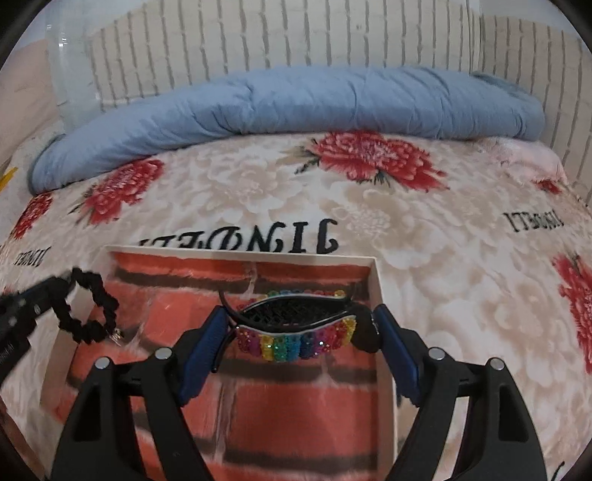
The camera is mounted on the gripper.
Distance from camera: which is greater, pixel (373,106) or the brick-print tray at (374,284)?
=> Farther: pixel (373,106)
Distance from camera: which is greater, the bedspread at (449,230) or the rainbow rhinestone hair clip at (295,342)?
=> Farther: the bedspread
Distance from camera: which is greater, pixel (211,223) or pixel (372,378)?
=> Farther: pixel (211,223)
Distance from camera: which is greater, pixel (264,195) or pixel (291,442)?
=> Farther: pixel (264,195)
